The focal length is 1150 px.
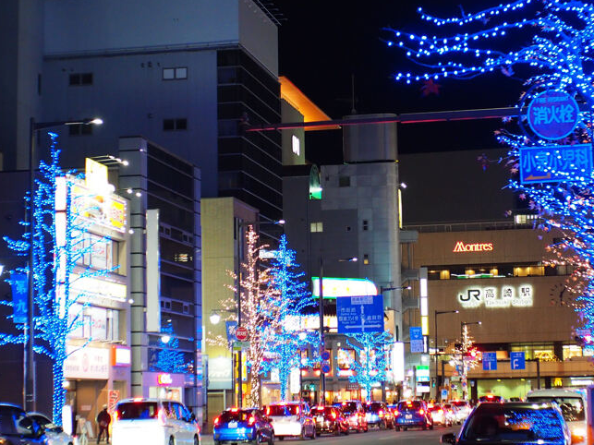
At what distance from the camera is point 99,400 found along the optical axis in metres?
55.9

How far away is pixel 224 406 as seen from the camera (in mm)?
75534

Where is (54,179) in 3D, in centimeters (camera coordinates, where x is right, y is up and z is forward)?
(-1010, 179, 4780)

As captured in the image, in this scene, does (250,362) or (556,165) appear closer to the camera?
(556,165)

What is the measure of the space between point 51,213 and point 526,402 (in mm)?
33621

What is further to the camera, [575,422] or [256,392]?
[256,392]

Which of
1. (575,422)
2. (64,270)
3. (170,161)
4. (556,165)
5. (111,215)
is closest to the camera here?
(556,165)

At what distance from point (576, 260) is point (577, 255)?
2.05m

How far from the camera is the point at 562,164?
16331 millimetres

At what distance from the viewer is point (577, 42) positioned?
1489 cm

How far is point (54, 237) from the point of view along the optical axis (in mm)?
47950

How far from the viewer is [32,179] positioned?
3505 cm

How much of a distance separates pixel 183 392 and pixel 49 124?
1236 inches

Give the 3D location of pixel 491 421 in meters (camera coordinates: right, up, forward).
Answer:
(3.05, -3.12, 18.01)

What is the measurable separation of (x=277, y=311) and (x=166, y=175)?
546 inches

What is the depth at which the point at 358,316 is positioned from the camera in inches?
2682

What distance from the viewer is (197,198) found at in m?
69.8

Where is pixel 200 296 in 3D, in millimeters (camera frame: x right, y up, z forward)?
(-5865, -4491, 69651)

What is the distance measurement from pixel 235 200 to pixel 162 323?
52.9ft

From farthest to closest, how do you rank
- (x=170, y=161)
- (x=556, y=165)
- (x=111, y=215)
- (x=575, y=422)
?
(x=170, y=161) → (x=111, y=215) → (x=575, y=422) → (x=556, y=165)

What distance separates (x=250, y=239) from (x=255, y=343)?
8978mm

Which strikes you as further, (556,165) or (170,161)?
(170,161)

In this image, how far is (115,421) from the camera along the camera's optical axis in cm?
3880
